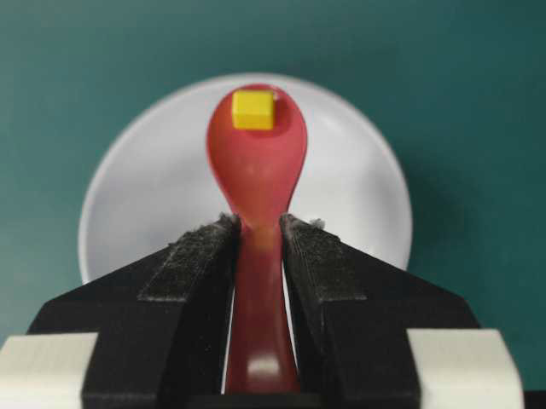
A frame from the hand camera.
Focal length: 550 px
What's the camera's distance to the bowl @ column 153, row 196 (inches)?
Answer: 11.8 inches.
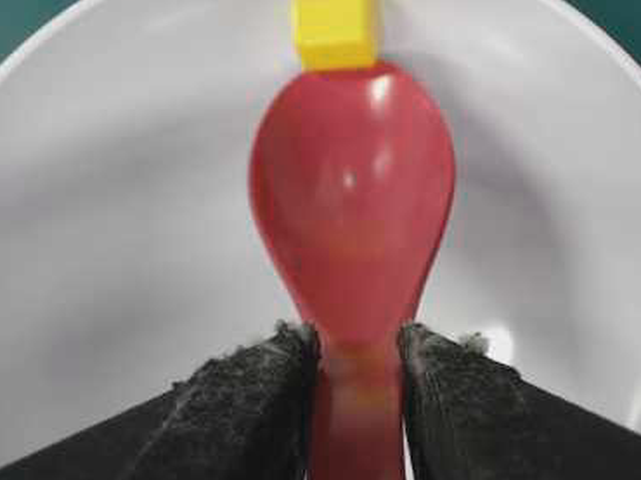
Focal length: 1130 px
What's the camera's distance to the yellow block @ column 333, row 26 (inches)?
Answer: 8.3 inches.
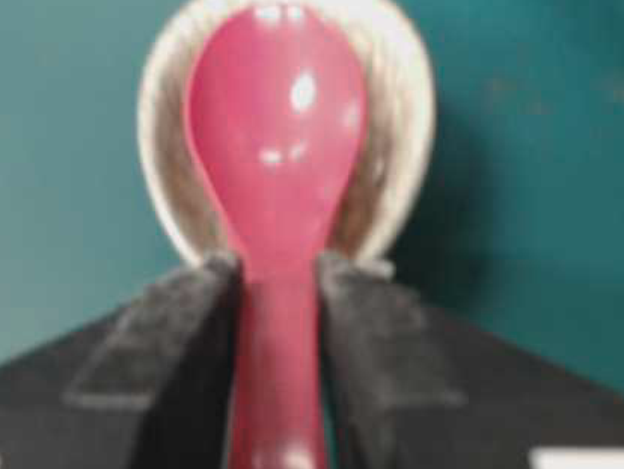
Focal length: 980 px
What's the camera's distance to the red-pink spoon @ column 272, row 128 (inches)?
Answer: 7.7 inches.
